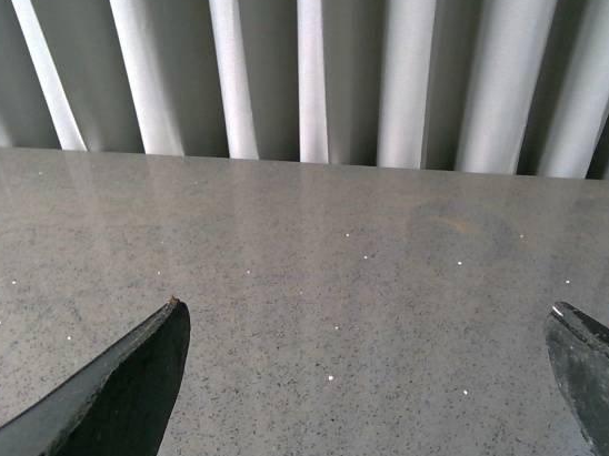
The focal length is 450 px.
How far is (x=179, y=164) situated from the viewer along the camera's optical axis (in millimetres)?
754

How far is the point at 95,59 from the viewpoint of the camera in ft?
2.324

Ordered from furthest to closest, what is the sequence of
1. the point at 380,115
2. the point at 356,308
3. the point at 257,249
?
the point at 380,115 → the point at 257,249 → the point at 356,308

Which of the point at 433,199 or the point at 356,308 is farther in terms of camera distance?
the point at 433,199

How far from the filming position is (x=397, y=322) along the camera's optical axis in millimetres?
429

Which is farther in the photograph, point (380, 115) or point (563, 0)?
point (380, 115)

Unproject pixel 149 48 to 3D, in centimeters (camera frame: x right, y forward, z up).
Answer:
(-22.6, 65.0, 26.3)

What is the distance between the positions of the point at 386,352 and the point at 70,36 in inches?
25.61

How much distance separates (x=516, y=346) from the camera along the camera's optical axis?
399mm

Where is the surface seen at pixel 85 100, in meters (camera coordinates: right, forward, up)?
(-0.360, 0.736, 0.210)

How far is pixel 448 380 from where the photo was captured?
0.371m

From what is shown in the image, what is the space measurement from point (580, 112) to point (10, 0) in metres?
0.874

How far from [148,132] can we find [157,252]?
0.304 m

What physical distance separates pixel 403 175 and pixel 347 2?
27.0 cm

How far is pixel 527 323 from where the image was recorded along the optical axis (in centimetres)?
42.3

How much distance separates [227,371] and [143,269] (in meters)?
0.186

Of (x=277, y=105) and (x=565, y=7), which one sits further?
(x=277, y=105)

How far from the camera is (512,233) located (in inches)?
21.92

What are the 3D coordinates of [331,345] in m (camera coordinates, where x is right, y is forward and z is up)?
(0.025, 0.405, -0.107)

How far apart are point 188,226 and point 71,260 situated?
0.457ft

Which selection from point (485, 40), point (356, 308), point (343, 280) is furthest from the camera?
point (485, 40)

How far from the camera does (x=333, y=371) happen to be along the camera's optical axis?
381 millimetres

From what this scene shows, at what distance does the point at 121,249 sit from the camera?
54.4 cm
